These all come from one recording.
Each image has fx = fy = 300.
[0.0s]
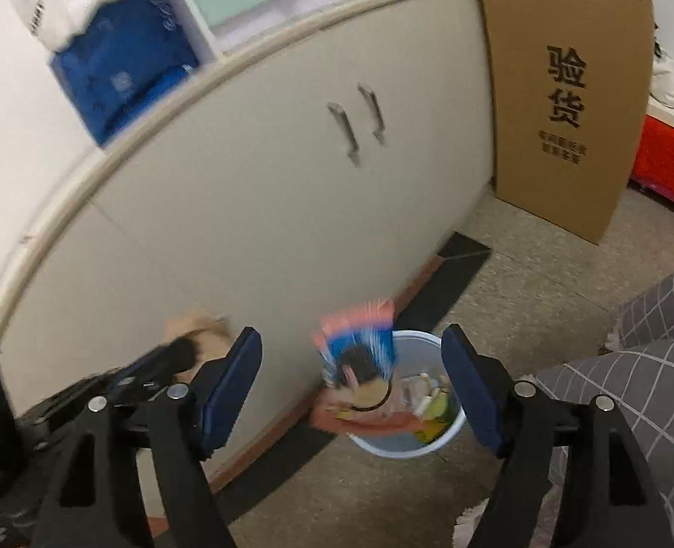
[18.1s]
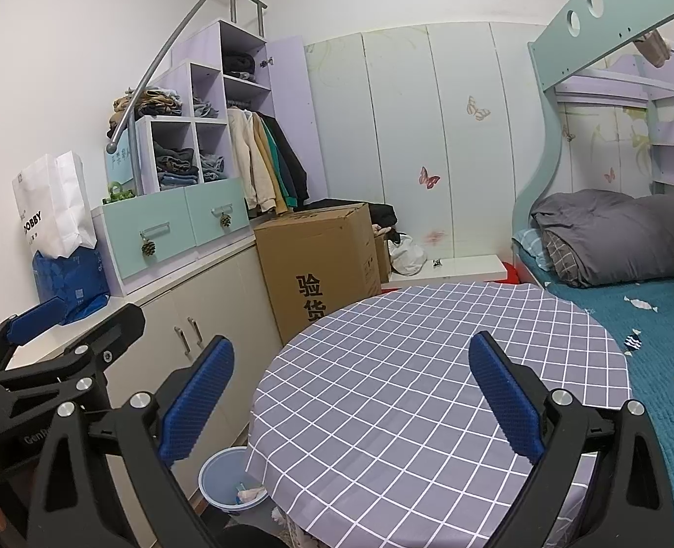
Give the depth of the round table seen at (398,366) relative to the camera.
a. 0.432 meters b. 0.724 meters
a
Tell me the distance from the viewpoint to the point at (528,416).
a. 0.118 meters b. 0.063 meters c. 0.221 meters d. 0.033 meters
b
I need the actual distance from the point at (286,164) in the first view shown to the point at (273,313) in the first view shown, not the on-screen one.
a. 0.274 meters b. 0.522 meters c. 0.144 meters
a
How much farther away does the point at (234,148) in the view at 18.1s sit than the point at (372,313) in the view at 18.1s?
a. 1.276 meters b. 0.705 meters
b
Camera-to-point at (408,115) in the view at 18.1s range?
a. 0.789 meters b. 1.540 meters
b
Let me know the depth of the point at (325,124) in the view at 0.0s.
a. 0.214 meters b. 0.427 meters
b
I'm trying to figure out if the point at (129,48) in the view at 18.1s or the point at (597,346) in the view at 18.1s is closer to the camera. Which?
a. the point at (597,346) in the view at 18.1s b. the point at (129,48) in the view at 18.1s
a
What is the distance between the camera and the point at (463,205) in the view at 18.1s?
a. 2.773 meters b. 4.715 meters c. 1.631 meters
c
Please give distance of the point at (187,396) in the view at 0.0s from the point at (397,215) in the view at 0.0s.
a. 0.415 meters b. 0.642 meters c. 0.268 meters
b
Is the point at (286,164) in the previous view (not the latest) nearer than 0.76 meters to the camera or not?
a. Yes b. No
a
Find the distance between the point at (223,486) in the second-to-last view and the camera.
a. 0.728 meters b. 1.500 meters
a
